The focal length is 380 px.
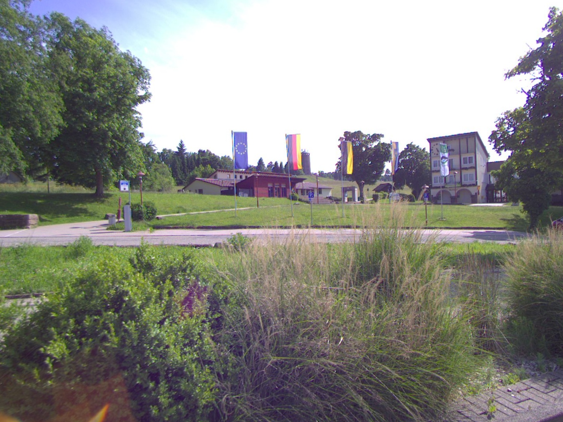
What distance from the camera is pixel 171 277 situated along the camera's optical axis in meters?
7.58

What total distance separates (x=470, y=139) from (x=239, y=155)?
54.6 meters

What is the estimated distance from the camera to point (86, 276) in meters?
7.06

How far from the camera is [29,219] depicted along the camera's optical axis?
24.8 m

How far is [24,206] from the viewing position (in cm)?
2841

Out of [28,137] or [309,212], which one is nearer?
[28,137]

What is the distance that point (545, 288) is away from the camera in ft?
13.0

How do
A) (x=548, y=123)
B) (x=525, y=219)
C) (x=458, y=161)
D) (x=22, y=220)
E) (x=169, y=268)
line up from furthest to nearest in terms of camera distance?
(x=458, y=161), (x=525, y=219), (x=22, y=220), (x=548, y=123), (x=169, y=268)

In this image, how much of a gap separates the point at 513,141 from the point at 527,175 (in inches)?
804

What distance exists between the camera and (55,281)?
667 centimetres

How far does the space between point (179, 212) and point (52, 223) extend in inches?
370

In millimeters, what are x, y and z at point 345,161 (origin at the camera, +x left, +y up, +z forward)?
(-5964, 4479, 36025)

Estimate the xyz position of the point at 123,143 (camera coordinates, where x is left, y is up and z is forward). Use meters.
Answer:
(13.97, 5.69, 33.61)

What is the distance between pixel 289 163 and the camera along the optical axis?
34071mm

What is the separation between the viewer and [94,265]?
7.76m

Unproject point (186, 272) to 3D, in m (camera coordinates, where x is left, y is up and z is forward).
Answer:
(1.94, -1.20, 7.78)

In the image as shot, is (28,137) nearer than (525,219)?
Yes

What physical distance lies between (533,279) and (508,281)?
1.57 ft

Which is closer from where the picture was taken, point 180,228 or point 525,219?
point 180,228

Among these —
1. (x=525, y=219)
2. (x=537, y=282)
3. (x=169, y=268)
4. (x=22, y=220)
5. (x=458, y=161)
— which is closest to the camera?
(x=537, y=282)

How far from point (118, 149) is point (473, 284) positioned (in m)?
34.2

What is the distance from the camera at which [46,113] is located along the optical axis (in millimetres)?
24842

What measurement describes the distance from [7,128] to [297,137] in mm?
20945
